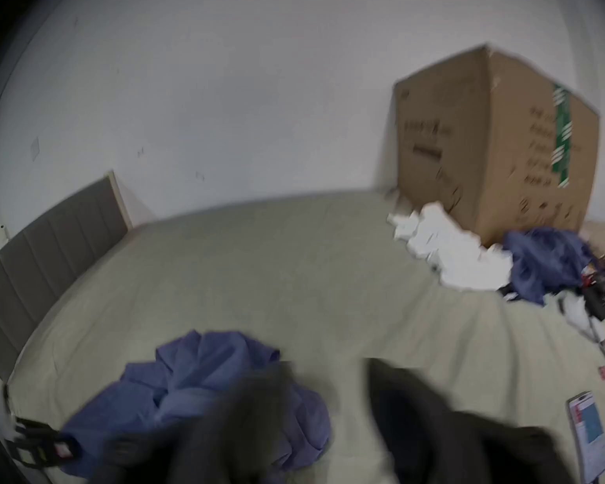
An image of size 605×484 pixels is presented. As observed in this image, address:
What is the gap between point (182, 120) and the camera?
88.2 centimetres

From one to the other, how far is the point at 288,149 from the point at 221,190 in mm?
388

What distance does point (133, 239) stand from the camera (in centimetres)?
87.3

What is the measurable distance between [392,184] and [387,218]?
1.270ft

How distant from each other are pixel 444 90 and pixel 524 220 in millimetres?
417

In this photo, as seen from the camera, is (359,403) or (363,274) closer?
(359,403)

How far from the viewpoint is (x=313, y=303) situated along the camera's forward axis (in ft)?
1.270

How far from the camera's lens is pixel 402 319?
12.59 inches

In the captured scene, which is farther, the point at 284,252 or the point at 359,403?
the point at 284,252

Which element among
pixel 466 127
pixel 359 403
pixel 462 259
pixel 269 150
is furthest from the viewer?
pixel 269 150

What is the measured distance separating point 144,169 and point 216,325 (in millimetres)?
1111

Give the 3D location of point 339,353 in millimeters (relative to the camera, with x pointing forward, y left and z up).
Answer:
(289, -51, -159)

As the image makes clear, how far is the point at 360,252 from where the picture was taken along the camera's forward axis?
20.08 inches

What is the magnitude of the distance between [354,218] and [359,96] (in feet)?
1.837

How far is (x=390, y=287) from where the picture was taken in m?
0.390

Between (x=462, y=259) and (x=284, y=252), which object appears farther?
(x=284, y=252)

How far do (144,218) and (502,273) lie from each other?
5.335 feet

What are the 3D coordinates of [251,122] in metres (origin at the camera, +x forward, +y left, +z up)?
(0.886, 0.233, 0.525)

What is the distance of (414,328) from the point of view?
0.984 feet

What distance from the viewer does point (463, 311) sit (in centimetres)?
30.4

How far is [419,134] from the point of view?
0.688 m

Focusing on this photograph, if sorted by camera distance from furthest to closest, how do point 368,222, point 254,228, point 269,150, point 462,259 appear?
point 269,150 → point 254,228 → point 368,222 → point 462,259

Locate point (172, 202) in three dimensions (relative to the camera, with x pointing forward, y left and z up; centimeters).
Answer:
(110.5, 72.0, 22.7)
